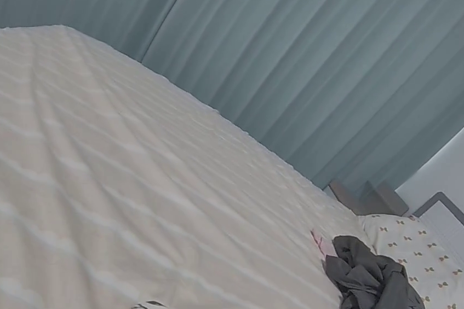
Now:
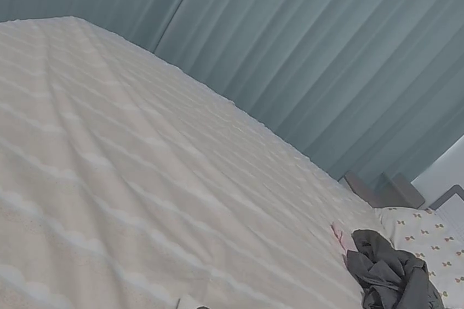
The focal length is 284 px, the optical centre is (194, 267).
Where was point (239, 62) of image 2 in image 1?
[225, 71]
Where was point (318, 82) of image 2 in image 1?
[302, 92]
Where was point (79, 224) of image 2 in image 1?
[53, 225]
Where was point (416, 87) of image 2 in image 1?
[399, 96]
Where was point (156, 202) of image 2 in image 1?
[131, 206]
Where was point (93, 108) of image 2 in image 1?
[75, 115]
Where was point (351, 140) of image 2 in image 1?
[335, 149]
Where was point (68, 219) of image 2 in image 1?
[43, 219]
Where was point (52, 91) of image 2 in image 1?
[36, 98]
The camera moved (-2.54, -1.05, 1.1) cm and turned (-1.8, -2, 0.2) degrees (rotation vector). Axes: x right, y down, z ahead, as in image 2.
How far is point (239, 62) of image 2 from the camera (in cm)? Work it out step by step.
Same point in image 1: (225, 71)
Lens distortion: too large to triangulate
Depth ≈ 119.4 cm
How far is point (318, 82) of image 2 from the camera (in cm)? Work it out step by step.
Same point in image 1: (302, 92)
Lens distortion: too large to triangulate
Depth ≈ 121.1 cm
